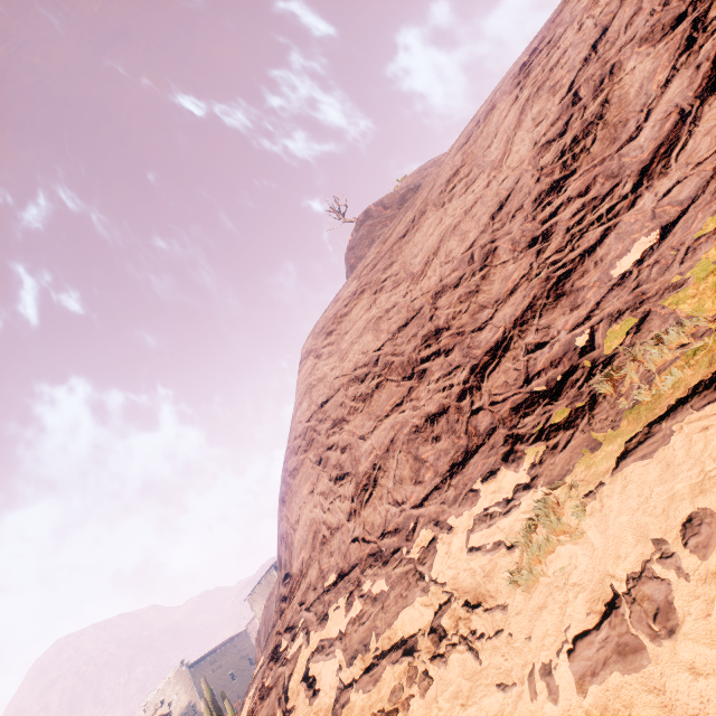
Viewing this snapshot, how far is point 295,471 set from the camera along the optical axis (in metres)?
9.20

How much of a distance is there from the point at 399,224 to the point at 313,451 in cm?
825

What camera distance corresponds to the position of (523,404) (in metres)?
3.91

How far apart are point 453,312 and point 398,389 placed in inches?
70.5

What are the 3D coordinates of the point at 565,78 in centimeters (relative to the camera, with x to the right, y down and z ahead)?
(381, -513, 657)

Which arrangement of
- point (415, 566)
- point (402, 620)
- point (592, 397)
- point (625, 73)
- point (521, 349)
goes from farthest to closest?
point (625, 73)
point (521, 349)
point (415, 566)
point (402, 620)
point (592, 397)

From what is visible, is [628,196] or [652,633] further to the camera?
[628,196]

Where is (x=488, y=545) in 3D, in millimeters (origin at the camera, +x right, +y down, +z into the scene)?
(1099, 1581, 3020)

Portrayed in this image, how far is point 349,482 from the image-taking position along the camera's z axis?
6727mm

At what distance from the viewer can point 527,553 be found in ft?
7.52

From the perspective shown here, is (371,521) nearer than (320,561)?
Yes

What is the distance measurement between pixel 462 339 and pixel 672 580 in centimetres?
471

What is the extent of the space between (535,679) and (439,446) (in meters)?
3.32

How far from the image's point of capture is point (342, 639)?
4.19m

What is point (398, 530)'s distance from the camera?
192 inches

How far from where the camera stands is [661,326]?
270 centimetres

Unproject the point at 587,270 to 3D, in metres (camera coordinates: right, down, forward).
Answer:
(2.65, -1.01, 4.13)

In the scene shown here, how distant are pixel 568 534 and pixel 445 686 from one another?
123cm

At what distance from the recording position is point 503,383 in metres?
4.45

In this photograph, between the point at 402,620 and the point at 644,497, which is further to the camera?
the point at 402,620

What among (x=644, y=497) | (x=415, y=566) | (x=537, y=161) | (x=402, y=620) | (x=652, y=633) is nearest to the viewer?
(x=652, y=633)

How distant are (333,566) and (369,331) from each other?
5643 mm

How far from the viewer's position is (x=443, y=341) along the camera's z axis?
6.50 m
